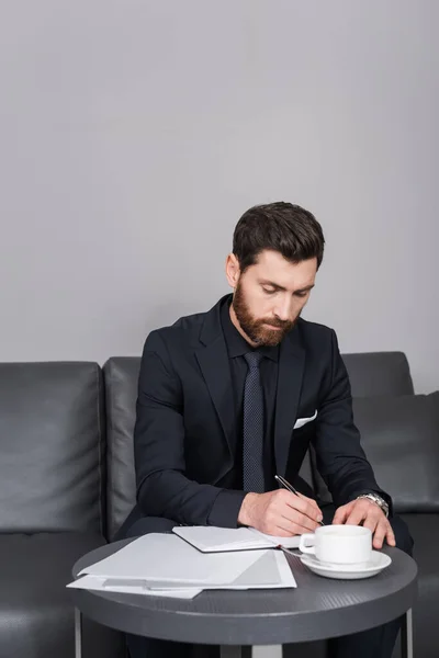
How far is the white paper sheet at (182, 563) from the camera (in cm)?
139.8
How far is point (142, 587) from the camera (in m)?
1.296
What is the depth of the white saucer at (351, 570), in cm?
134.9
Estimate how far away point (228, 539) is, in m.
1.542
